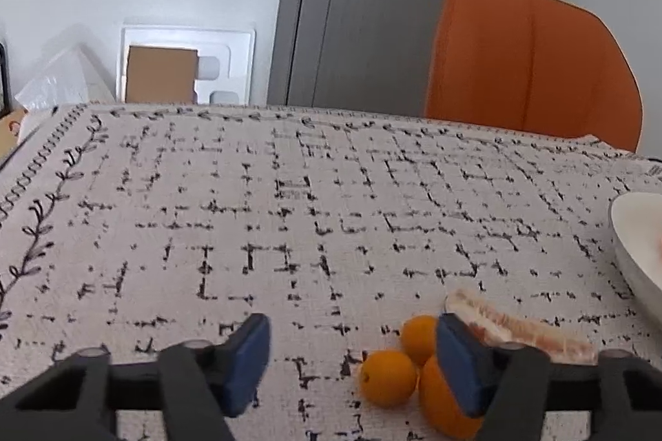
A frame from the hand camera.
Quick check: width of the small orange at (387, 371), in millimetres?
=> approximately 24 millimetres
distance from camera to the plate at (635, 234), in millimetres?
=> approximately 333 millimetres
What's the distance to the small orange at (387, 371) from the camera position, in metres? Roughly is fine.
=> approximately 0.19 metres
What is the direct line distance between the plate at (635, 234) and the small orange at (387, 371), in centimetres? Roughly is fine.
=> approximately 26 centimetres
